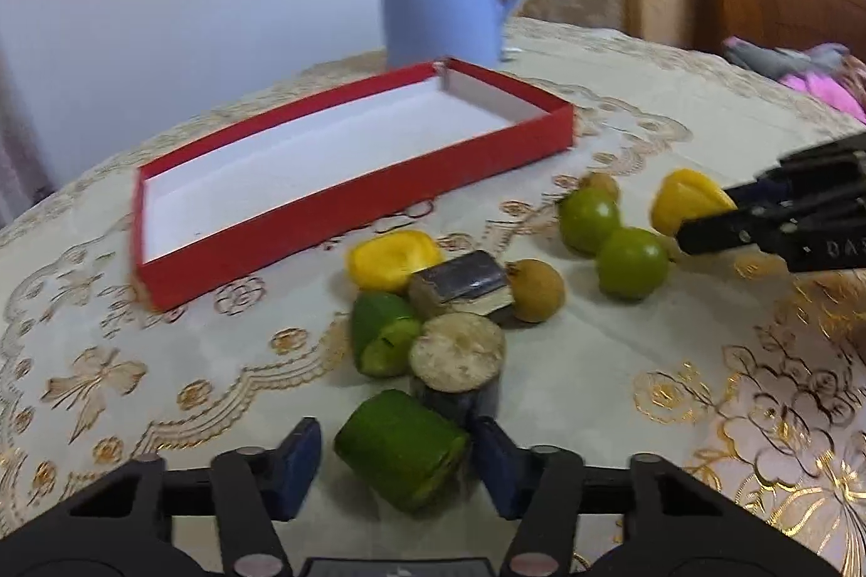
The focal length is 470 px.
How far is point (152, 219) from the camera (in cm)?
34.1
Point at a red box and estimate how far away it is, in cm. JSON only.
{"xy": [330, 123], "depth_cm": 40.4}
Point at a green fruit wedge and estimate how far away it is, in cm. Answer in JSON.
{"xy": [385, 327], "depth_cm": 18.1}
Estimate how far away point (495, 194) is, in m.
0.29
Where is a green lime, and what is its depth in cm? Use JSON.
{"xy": [633, 262], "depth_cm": 19.4}
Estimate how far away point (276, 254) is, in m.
0.27
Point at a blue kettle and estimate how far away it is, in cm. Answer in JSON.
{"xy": [441, 5], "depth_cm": 46.2}
